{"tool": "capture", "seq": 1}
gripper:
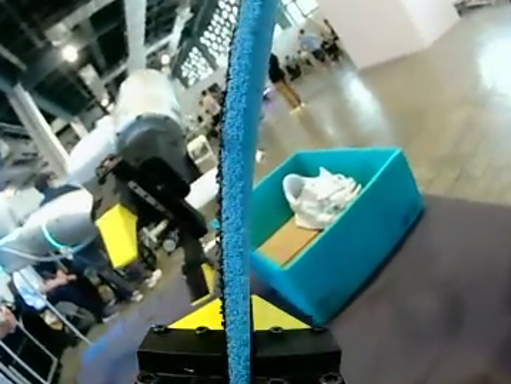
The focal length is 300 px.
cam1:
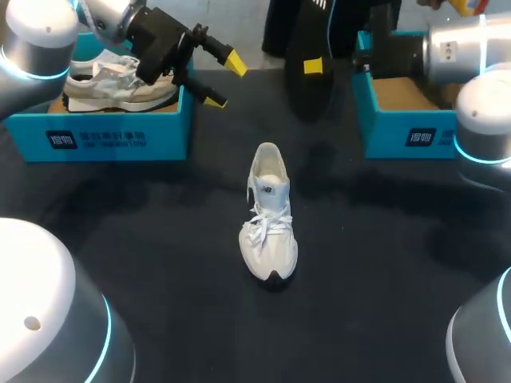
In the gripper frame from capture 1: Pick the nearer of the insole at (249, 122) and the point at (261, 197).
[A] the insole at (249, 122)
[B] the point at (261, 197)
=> [A]
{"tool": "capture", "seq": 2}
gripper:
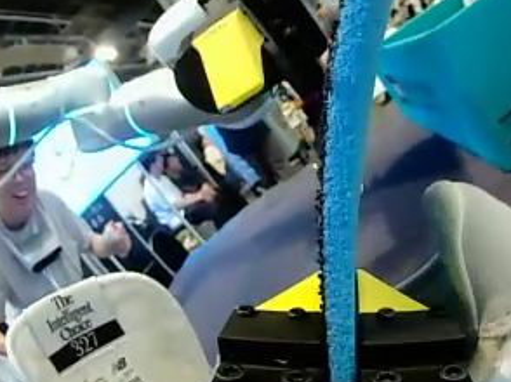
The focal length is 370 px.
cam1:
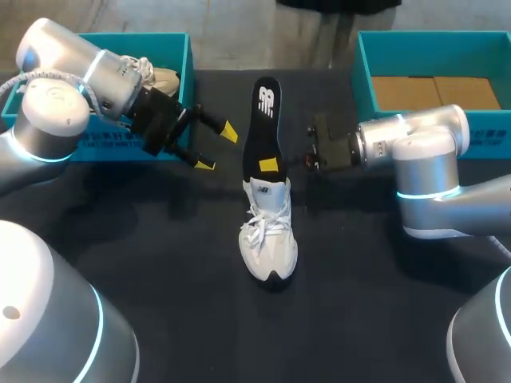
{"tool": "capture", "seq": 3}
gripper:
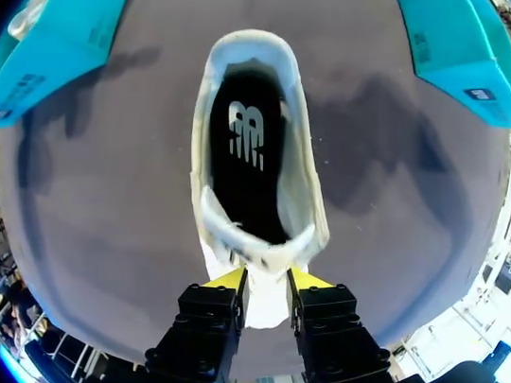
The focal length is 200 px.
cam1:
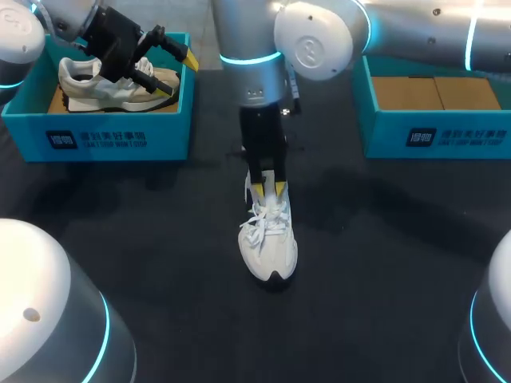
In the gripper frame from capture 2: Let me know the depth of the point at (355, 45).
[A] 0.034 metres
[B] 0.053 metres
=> [B]
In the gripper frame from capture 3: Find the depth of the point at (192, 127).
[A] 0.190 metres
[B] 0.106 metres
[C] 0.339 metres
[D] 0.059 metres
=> [A]
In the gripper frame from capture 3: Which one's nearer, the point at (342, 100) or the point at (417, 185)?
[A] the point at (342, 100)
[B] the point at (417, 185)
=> [A]
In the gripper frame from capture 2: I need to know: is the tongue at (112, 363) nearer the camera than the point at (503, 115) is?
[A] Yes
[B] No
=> [A]
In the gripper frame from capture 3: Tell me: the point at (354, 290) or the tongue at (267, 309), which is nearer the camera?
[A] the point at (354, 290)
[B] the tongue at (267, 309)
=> [B]
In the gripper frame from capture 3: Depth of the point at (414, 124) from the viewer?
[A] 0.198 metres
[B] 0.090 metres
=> [A]
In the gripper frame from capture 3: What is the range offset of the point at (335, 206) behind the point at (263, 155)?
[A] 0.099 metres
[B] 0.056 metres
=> [B]
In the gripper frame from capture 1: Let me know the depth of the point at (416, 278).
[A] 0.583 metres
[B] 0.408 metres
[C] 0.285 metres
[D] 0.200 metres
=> [B]
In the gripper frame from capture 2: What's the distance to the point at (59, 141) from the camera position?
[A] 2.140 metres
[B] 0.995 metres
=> [A]
